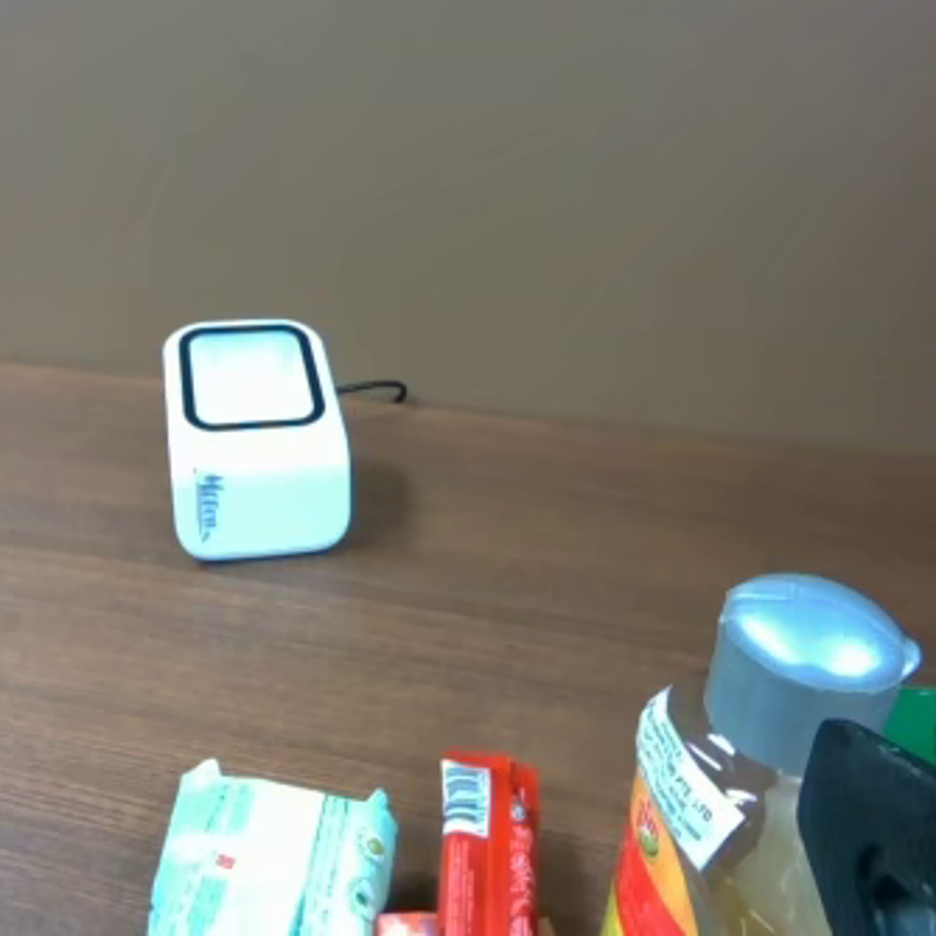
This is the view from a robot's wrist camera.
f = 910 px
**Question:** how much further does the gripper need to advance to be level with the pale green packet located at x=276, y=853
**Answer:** 12.0 centimeters

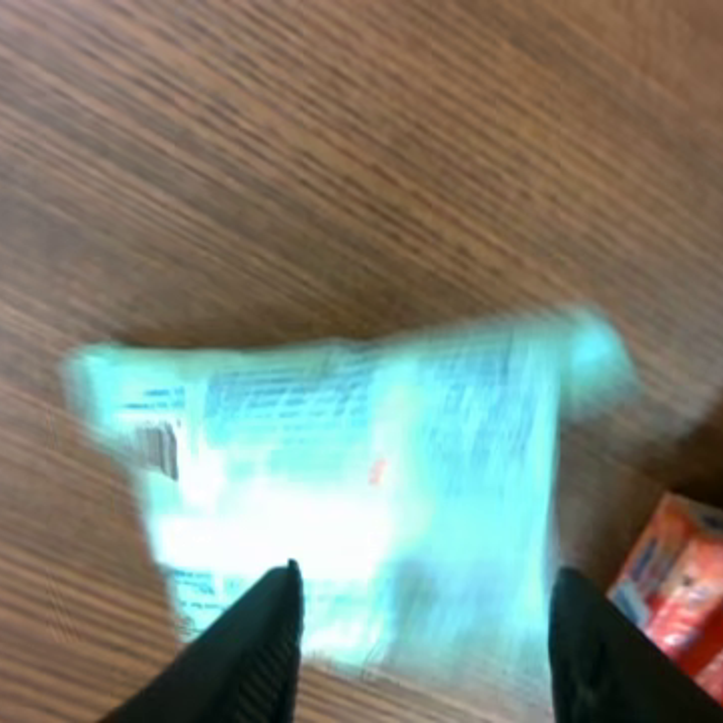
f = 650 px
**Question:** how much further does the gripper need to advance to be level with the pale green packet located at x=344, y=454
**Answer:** 6.3 centimeters

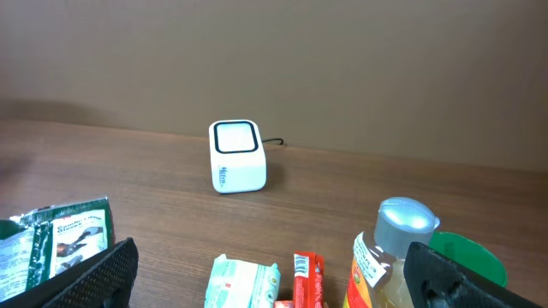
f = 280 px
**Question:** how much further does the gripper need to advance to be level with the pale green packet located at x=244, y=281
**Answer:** 12.0 centimeters

